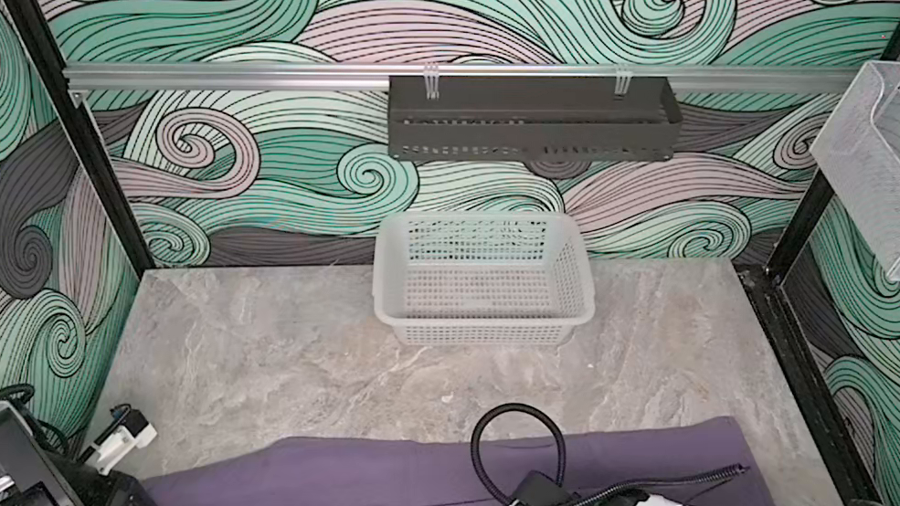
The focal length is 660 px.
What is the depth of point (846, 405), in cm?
108.0
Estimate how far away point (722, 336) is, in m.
1.15
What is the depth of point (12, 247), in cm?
90.0
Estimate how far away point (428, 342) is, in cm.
110.8
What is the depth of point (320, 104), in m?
1.03
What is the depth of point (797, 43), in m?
0.95
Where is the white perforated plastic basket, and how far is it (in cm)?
(438, 278), 121.9 cm
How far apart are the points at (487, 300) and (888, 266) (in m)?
0.59
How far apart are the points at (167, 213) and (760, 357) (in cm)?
106.1
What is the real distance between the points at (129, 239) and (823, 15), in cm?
115.6
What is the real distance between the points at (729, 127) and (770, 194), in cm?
18.1
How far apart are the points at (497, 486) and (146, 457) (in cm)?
56.2
